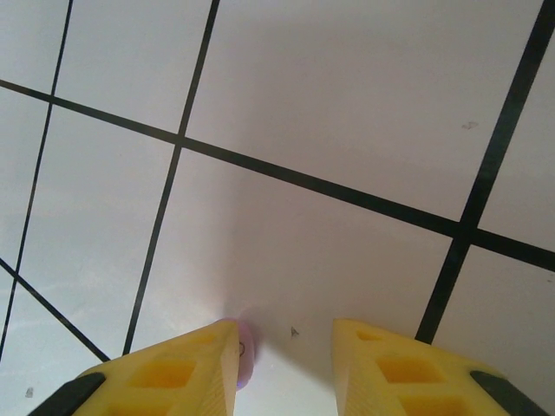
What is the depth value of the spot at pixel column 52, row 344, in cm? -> 17.0 centimeters
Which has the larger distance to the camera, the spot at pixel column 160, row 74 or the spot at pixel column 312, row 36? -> the spot at pixel column 160, row 74
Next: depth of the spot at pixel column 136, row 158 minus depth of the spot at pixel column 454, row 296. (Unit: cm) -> 6.1 centimeters
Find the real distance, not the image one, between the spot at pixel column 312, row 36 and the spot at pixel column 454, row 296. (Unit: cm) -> 8.2 centimeters
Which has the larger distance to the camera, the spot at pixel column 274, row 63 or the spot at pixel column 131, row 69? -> the spot at pixel column 131, row 69
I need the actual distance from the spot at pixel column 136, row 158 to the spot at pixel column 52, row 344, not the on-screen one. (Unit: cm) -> 10.8 centimeters
